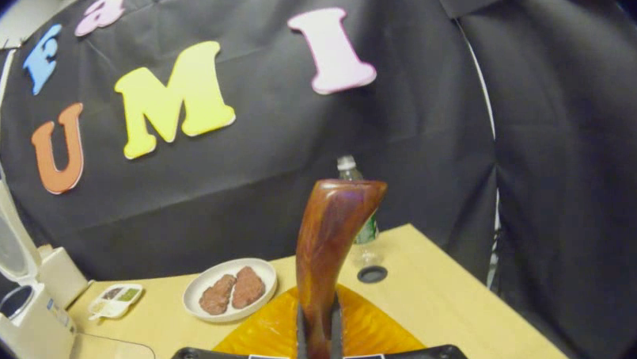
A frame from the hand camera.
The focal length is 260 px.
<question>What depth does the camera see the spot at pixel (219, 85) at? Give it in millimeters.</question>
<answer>607</answer>
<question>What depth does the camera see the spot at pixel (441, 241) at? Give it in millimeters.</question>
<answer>728</answer>
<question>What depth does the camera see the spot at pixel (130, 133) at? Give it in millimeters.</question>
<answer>584</answer>
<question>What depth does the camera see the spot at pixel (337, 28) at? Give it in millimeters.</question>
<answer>597</answer>
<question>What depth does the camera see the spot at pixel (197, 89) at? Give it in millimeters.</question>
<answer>601</answer>
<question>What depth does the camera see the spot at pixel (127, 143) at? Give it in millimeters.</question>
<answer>586</answer>
